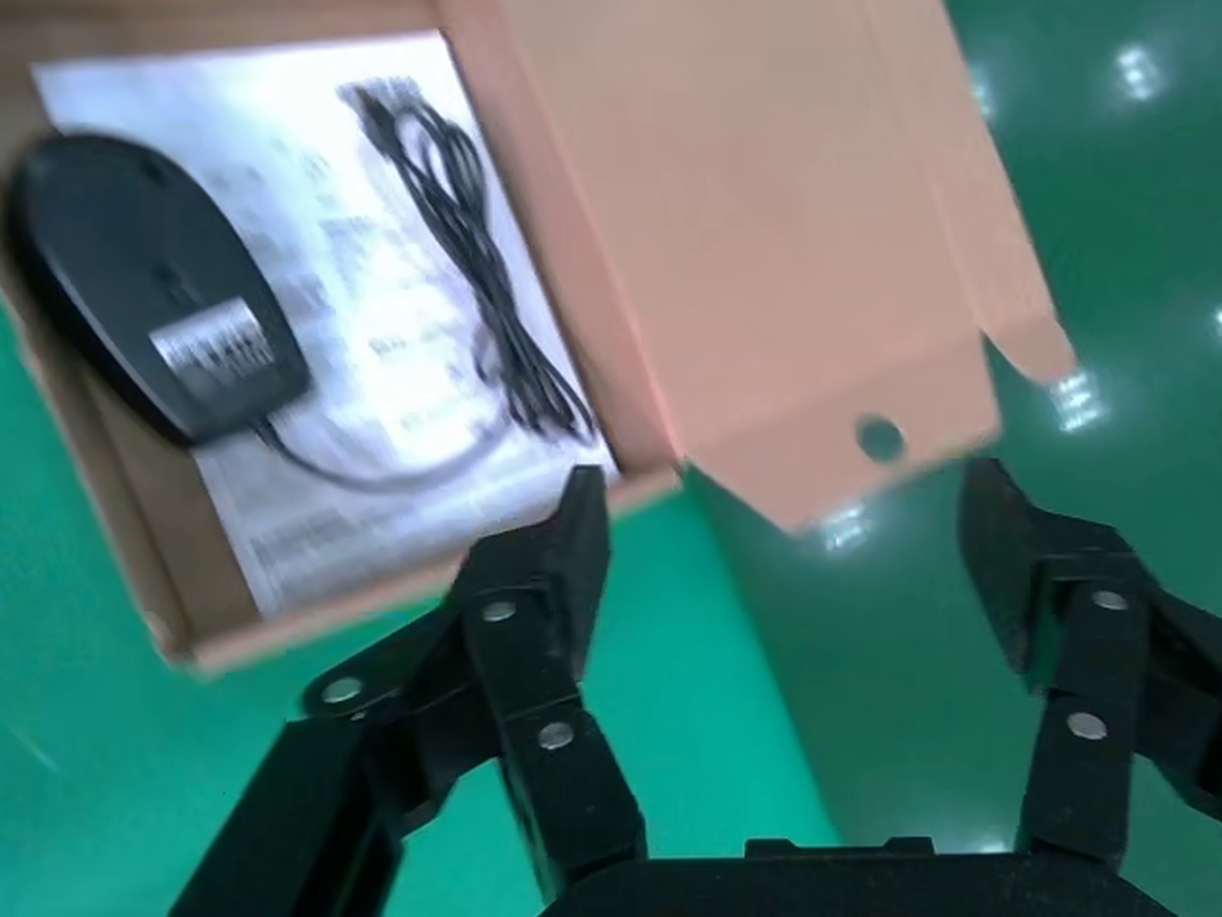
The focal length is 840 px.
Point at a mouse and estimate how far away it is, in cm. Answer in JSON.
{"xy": [149, 289], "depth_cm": 26.3}
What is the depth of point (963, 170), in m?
0.422
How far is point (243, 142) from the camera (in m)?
0.315
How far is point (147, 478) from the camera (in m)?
0.282
